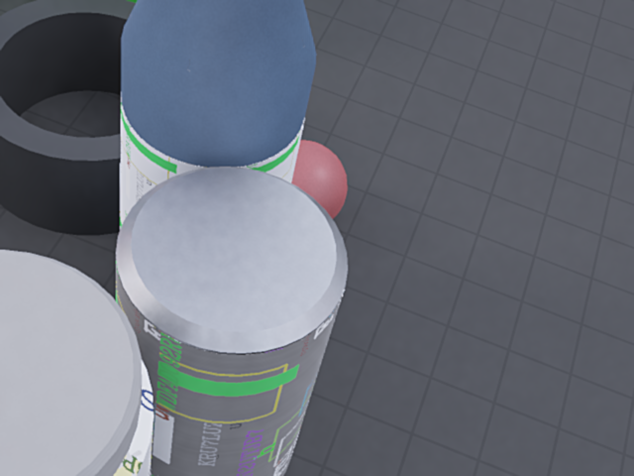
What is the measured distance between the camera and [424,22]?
0.547 m

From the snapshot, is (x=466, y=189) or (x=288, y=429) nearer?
(x=288, y=429)

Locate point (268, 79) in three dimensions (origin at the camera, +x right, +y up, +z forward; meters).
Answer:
(-0.014, 0.046, 0.285)

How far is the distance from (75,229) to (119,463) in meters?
0.209

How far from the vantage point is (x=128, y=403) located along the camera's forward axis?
0.221 metres

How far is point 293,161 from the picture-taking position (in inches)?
12.99

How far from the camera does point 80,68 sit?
1.515 feet

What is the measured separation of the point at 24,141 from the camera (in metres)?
0.385

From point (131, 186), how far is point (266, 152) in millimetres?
53

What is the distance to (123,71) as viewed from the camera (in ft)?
0.984

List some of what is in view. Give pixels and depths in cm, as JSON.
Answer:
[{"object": "can", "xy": [229, 315], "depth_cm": 26.3}]

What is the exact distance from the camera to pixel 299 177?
412mm

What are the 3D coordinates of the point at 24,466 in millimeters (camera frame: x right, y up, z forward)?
(-62, -48, 208)

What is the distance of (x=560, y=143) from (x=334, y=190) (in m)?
0.149

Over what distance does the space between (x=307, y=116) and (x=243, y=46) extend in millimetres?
213

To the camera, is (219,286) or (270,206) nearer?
(219,286)

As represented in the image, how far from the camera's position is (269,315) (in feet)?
0.869

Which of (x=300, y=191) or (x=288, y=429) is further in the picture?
(x=288, y=429)
